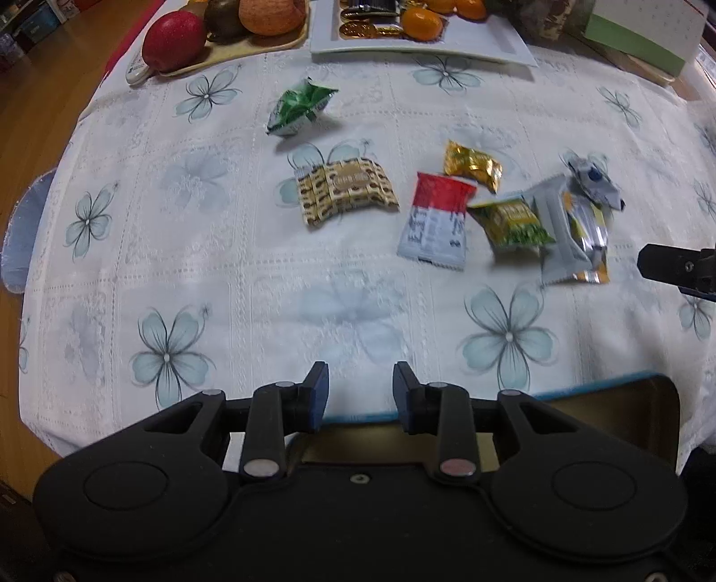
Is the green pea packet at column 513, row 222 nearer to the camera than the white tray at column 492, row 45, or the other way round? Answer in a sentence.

Of the white tray at column 492, row 45 and the green pea packet at column 513, row 222, the camera is closer to the green pea packet.

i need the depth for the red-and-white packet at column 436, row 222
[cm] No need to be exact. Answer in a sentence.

The z-distance from the camera to the red-and-white packet at column 436, row 222 is 23 centimetres.

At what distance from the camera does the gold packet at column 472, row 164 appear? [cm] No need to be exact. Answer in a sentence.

By my estimate, the gold packet at column 472, row 164 is 24 centimetres from the camera.

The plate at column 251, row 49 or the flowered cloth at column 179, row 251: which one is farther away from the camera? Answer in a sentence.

Ranking the plate at column 251, row 49 and the flowered cloth at column 179, row 251 by depth, the farther comes out as the plate.

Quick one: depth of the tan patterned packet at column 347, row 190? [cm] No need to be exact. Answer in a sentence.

The tan patterned packet at column 347, row 190 lies at roughly 23 centimetres from the camera.

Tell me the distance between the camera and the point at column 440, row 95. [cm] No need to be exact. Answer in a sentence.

The point at column 440, row 95 appears at a camera distance of 27 centimetres.

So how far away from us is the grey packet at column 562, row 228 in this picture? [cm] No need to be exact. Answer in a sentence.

Along the camera's viewing axis, the grey packet at column 562, row 228 is 21 centimetres out.

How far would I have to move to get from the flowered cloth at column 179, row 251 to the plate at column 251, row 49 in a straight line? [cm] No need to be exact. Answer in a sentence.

The distance from the flowered cloth at column 179, row 251 to the plate at column 251, row 49 is 26 centimetres.

